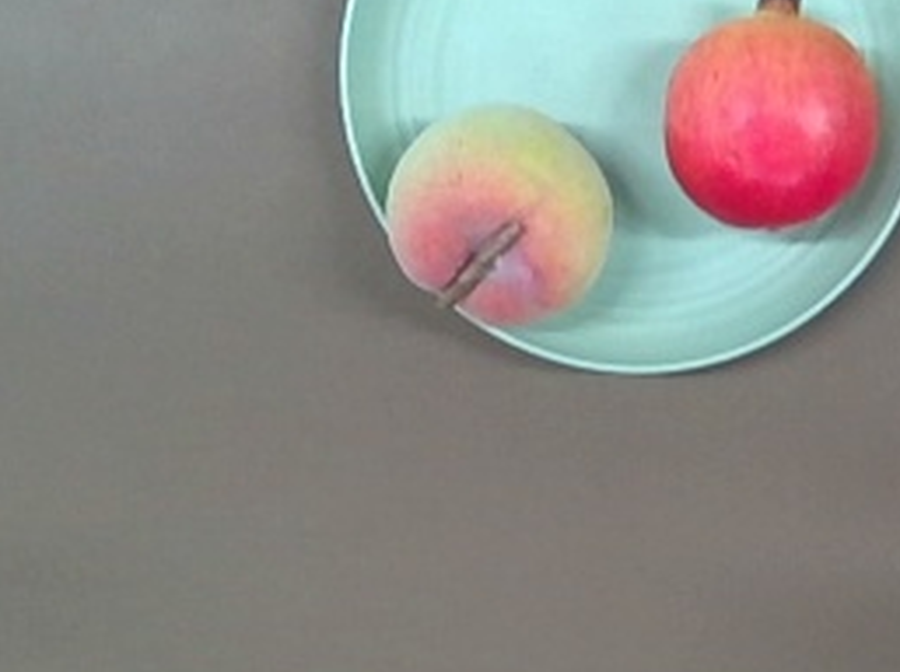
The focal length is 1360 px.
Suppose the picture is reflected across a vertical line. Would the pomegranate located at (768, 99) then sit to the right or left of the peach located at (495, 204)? Left
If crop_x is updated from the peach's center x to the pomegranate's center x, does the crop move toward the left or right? Right
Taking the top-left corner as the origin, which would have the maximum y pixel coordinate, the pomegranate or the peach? The peach
